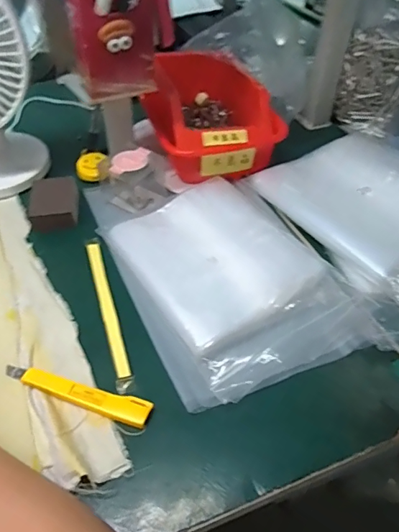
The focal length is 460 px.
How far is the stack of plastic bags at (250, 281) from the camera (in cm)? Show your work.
Opposite edges: (190, 187), (283, 380)
Physical size across the view ≈ 21.2 cm
Apparent size = √((283 - 190)² + (380 - 187)²) = 214 px
Distance = focal length · physical size / apparent size = 460 · 21.2 / 214 = 45.6 cm
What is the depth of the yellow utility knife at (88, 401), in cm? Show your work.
Opposite edges: (6, 369), (150, 417)
Physical size across the view ≈ 12.6 cm
Apparent size = √((150 - 6)² + (417 - 369)²) = 152 px
Distance = focal length · physical size / apparent size = 460 · 12.6 / 152 = 38.1 cm
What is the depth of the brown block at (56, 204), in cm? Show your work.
Opposite edges: (53, 177), (53, 230)
Physical size across the view ≈ 6.1 cm
Apparent size = 230 - 177 = 53 px
Distance = focal length · physical size / apparent size = 460 · 6.1 / 53 = 52.9 cm
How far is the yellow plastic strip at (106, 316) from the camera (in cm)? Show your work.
Opposite edges: (93, 242), (126, 387)
Physical size across the view ≈ 14.6 cm
Apparent size = √((126 - 93)² + (387 - 242)²) = 149 px
Distance = focal length · physical size / apparent size = 460 · 14.6 / 149 = 45.1 cm
